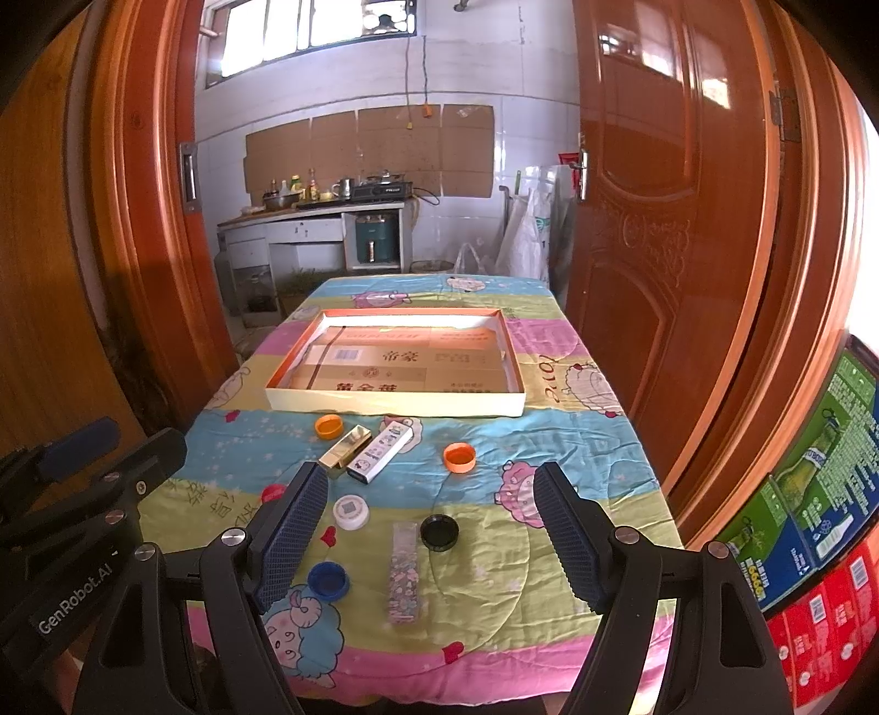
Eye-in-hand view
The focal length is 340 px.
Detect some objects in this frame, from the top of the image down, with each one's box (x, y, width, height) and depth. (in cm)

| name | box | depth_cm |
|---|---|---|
| white plastic bag | [494, 167, 63, 117] | 148.6 |
| black gas stove | [351, 180, 62, 22] | 157.5 |
| shallow cardboard box | [266, 308, 259, 109] | 36.6 |
| orange bottle cap | [314, 414, 29, 26] | 35.2 |
| orange bottle cap | [443, 443, 33, 31] | 31.6 |
| white bottle cap | [333, 495, 36, 36] | 25.7 |
| black bottle cap | [420, 514, 39, 38] | 24.4 |
| blue bottle cap | [307, 561, 43, 42] | 20.8 |

